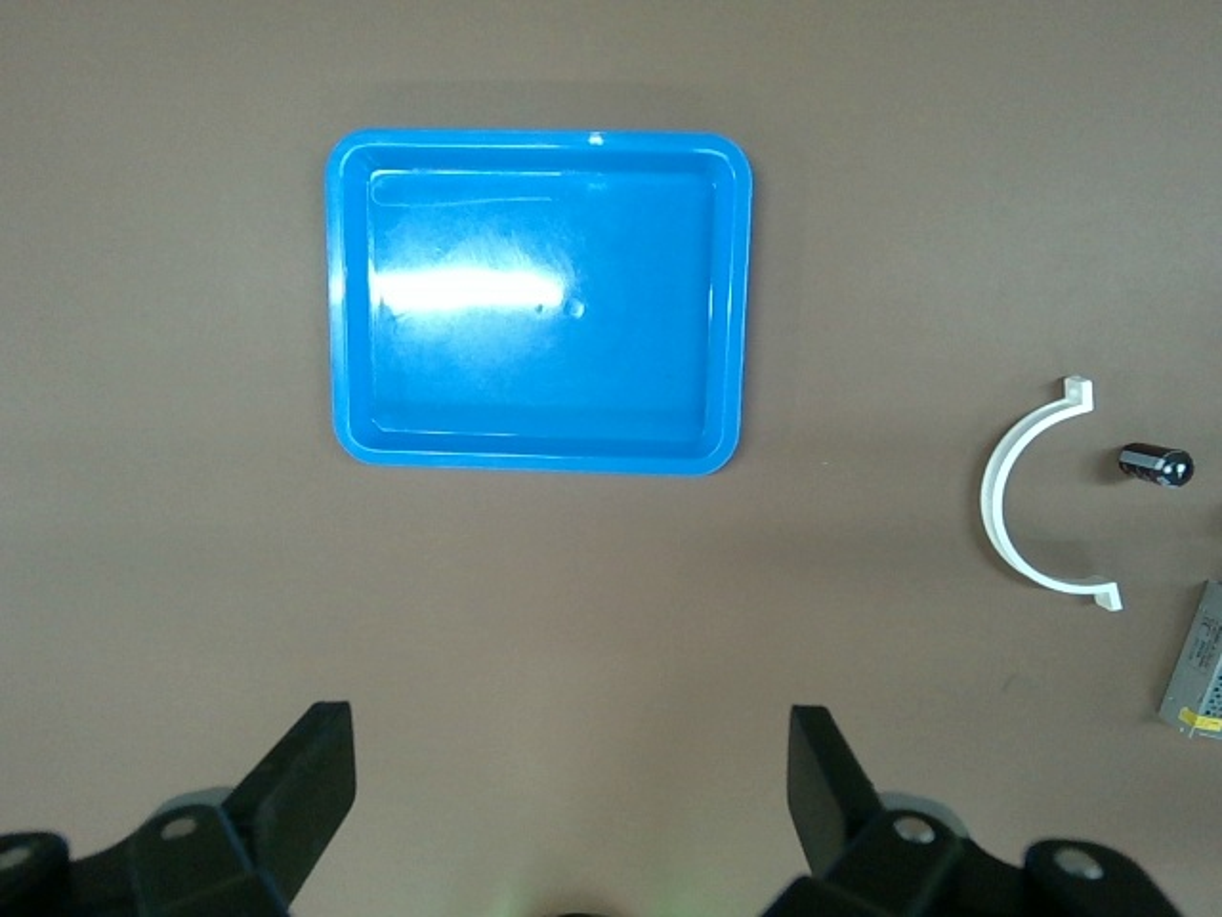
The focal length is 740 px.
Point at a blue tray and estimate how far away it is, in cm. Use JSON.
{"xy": [541, 285], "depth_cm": 60.8}
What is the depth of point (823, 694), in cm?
65.6
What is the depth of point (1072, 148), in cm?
57.4
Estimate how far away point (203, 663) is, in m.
0.675
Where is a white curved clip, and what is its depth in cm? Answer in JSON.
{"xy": [1079, 390], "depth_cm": 58.2}
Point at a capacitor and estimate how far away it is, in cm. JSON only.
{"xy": [1165, 467], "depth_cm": 56.2}
